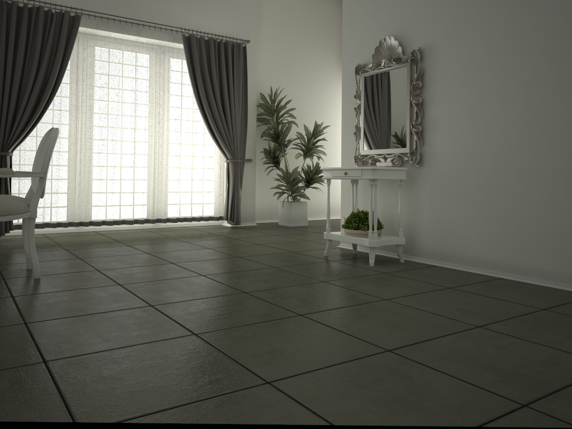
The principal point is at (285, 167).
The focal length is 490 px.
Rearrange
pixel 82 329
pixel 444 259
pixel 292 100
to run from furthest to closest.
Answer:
pixel 292 100, pixel 444 259, pixel 82 329

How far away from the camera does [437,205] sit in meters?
4.08

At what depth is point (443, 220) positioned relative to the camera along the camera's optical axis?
4.03m

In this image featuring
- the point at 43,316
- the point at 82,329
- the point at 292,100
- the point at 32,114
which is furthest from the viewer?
the point at 292,100

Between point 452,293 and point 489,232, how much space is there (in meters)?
0.85

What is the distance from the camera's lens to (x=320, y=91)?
8.40m

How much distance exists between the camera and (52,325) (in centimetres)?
232

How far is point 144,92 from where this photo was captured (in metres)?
6.30

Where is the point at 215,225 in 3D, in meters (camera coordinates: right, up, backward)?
(-1.02, -0.84, -7.12)

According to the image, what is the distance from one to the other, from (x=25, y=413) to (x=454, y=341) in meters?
1.67

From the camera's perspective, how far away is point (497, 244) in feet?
11.9

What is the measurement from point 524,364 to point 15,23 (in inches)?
223

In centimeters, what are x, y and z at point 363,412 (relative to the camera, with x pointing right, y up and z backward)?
(23, -74, -150)

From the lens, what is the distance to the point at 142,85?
6332mm

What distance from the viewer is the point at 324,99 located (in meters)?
8.44

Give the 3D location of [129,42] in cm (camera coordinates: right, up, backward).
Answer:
(-198, 159, -626)

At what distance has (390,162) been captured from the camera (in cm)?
446

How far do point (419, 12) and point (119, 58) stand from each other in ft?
12.2

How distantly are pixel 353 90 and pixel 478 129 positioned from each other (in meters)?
1.51

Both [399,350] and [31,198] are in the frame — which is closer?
[399,350]

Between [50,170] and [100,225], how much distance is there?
862 mm

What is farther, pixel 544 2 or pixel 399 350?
pixel 544 2

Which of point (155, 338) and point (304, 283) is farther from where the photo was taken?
point (304, 283)
